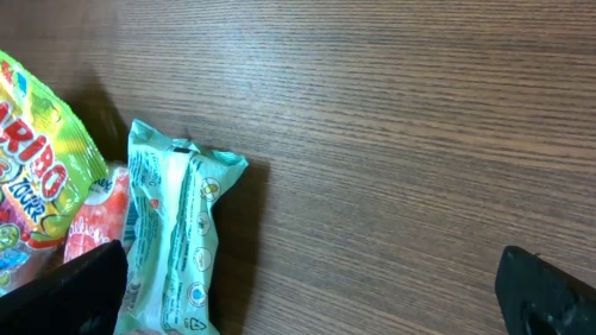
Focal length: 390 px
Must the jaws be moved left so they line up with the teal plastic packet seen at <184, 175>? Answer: yep
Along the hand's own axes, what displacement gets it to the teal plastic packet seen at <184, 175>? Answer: left by 0.069 meters, down by 0.041 meters and forward by 0.105 meters
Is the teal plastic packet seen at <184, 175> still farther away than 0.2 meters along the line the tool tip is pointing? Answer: nope
